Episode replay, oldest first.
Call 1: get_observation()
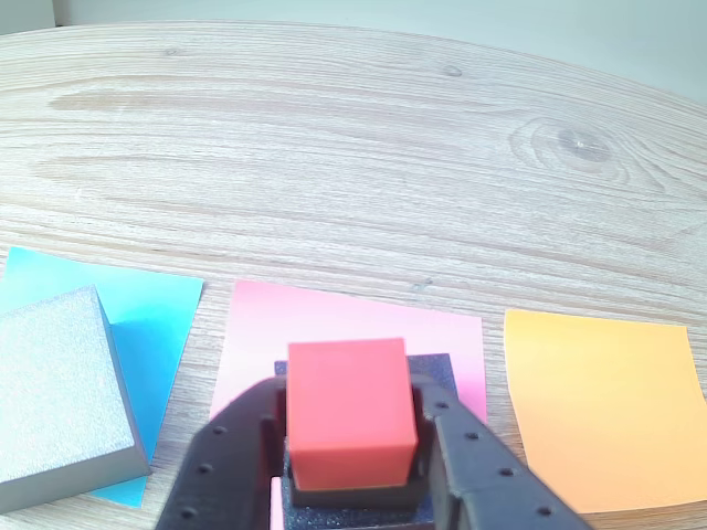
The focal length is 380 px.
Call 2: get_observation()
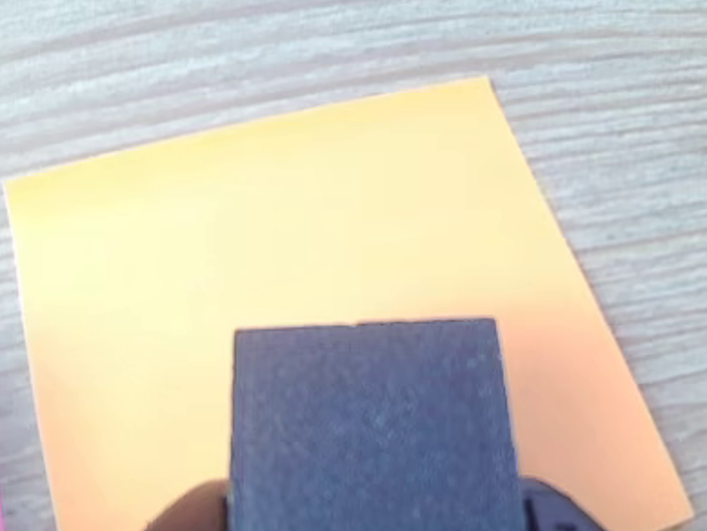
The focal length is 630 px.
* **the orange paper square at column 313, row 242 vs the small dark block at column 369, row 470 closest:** small dark block
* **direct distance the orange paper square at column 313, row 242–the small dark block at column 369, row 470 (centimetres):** 7.5
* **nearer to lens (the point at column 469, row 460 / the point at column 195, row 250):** point at column 469, row 460
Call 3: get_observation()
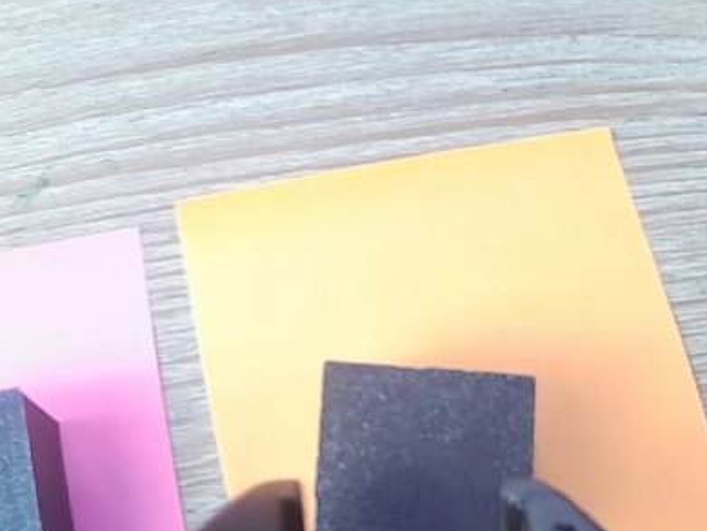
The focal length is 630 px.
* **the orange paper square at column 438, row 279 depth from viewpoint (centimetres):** 20.1
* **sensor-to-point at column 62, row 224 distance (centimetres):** 21.5
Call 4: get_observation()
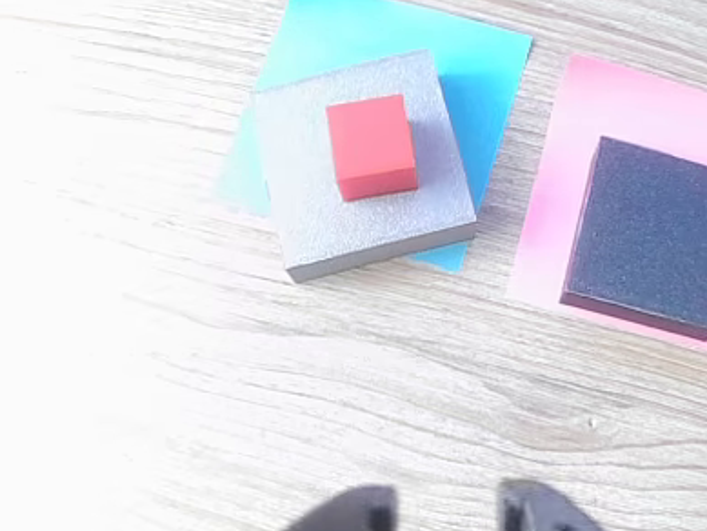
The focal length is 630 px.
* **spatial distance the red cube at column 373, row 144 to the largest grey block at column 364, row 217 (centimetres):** 3.6
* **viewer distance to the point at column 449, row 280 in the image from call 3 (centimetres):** 20.1
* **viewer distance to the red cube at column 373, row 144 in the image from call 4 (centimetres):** 31.1
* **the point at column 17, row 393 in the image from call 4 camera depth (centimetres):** 33.2
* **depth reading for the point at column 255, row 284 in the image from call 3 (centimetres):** 20.3
